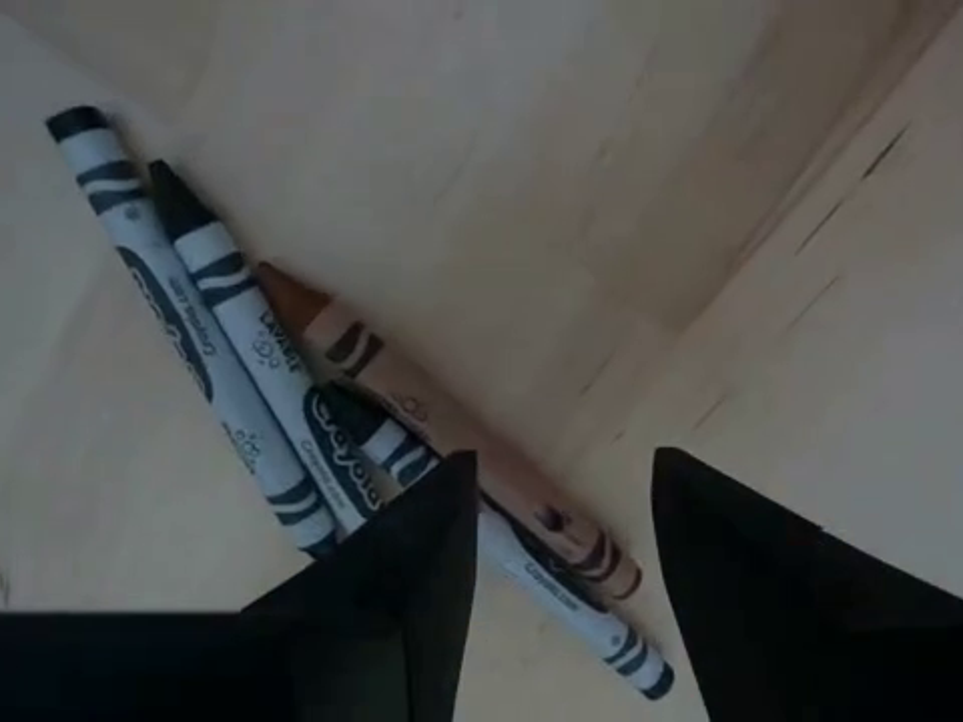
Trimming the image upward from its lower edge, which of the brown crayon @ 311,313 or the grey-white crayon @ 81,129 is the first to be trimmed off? the brown crayon
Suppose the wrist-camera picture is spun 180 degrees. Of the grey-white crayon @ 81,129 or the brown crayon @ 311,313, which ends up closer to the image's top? the brown crayon
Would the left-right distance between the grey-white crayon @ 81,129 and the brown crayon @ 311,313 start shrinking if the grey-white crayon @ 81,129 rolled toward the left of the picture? no
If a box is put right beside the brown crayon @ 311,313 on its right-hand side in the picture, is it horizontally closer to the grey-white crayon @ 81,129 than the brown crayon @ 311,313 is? no
